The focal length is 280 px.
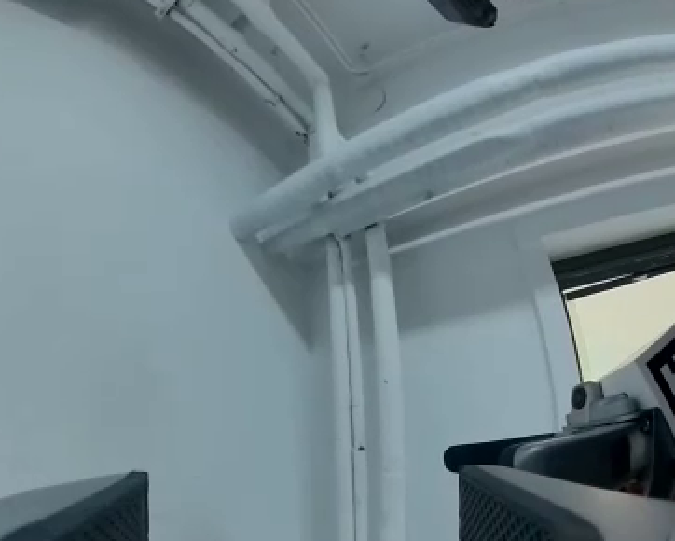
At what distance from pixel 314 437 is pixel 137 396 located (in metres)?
0.874

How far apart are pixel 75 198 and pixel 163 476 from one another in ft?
3.010

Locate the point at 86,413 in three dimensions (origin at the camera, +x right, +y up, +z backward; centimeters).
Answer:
(-66.0, -34.3, -50.5)

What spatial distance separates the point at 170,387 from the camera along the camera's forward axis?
2.454ft

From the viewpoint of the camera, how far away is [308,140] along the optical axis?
162.7cm

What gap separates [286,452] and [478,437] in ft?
2.664

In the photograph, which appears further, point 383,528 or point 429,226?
point 429,226

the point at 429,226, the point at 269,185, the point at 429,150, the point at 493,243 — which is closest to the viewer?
the point at 429,150

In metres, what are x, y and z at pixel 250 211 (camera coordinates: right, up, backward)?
(-0.366, 0.262, -1.198)

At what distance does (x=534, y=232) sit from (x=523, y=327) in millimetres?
419

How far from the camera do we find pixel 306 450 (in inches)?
45.69

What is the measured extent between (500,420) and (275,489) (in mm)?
954

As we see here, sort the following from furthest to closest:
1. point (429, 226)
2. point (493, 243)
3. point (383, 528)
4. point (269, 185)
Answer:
point (269, 185) > point (429, 226) > point (493, 243) > point (383, 528)

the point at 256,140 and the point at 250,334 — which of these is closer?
the point at 250,334

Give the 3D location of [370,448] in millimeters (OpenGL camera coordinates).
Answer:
(135, -645, -900)

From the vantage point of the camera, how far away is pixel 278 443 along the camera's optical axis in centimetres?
103.7

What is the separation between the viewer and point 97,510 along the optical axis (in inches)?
1.32

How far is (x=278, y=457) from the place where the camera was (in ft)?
3.296

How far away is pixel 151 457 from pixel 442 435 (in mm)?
1052

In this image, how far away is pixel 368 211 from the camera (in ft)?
3.884

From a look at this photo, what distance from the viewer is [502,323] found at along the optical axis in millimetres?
1047

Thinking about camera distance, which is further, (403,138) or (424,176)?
(424,176)

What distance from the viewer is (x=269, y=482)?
0.911 metres
